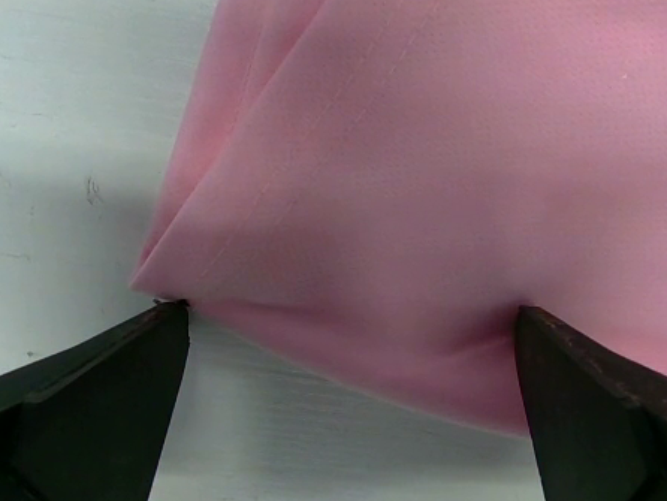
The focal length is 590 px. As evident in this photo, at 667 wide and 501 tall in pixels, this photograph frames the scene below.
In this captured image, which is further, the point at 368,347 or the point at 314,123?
the point at 368,347

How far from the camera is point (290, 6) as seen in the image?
0.407 ft

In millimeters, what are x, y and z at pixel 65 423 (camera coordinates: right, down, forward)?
(-42, 27, 95)

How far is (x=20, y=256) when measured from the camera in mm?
150

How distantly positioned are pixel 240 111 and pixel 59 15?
0.042 metres

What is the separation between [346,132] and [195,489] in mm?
116

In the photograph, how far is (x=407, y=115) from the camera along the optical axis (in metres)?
0.132

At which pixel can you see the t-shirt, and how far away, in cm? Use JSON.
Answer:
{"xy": [530, 112], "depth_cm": 12.9}

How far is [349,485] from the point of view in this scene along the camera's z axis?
0.173 m

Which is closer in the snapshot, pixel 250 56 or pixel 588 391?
pixel 588 391

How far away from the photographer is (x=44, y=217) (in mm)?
145

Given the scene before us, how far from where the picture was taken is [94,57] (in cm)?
12.9

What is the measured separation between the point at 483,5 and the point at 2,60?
0.342 feet

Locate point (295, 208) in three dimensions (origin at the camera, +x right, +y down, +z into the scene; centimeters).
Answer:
(-0.9, -1.0, 13.9)

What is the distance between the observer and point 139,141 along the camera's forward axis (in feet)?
0.446

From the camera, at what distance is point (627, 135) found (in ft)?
0.420

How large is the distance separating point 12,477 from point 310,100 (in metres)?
0.090

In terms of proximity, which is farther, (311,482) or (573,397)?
(311,482)
